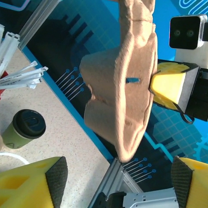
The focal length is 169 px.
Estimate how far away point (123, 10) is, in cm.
9.7
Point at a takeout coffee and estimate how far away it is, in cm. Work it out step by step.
Location: (24, 130)
Edges: (15, 114), (30, 141)
Size in the image = √((30 - 15)² + (141 - 114)²) = 31 px
Actual size ≈ 8.2 cm
Distance = focal length × actual size / size in the image = 169 × 8.2 / 31 = 44.7 cm
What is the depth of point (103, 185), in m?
0.683
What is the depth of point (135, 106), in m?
0.185
